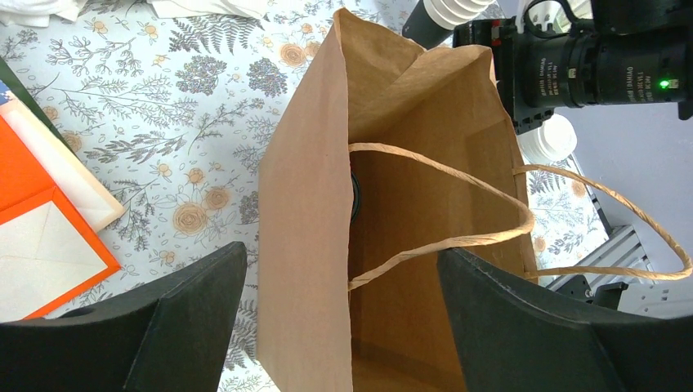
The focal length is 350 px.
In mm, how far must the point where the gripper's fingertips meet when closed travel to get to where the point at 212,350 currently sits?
63

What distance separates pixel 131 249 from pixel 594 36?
493 mm

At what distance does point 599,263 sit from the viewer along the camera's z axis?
2.288 feet

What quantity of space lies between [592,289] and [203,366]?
0.752m

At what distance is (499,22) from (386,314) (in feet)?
0.972

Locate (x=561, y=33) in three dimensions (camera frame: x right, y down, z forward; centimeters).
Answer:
(17.2, -13.4, 28.0)

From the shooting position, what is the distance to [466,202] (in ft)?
0.921

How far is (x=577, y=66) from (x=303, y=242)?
24.4cm

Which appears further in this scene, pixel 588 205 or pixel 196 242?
pixel 588 205

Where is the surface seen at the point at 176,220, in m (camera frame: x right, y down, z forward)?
(-0.211, 0.026, 0.431)

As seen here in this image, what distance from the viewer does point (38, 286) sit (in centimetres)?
35.9

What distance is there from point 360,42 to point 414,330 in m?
0.255

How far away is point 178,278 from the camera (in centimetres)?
10.0

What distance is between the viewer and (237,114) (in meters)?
0.488

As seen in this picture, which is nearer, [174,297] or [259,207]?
[174,297]

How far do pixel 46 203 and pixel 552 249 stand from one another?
30.21 inches

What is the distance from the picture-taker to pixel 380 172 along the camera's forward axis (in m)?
0.399

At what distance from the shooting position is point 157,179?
43.2 cm

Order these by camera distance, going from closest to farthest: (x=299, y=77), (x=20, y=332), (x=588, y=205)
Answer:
(x=20, y=332), (x=299, y=77), (x=588, y=205)

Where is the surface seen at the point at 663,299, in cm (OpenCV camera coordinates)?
(39.3, 12.4, 43.2)

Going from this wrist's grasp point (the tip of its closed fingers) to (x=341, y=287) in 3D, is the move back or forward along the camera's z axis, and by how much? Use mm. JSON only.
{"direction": "forward", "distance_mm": 31}

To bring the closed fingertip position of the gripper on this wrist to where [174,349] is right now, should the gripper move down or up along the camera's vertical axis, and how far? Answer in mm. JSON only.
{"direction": "down", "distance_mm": 19}

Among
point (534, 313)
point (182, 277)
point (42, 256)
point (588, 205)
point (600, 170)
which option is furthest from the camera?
point (600, 170)

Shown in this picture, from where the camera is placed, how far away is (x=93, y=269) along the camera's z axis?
15.02 inches

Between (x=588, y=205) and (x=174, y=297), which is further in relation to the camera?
(x=588, y=205)

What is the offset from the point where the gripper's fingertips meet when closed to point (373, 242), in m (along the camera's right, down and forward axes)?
(0.032, 0.031, 0.268)

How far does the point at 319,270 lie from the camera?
0.707ft
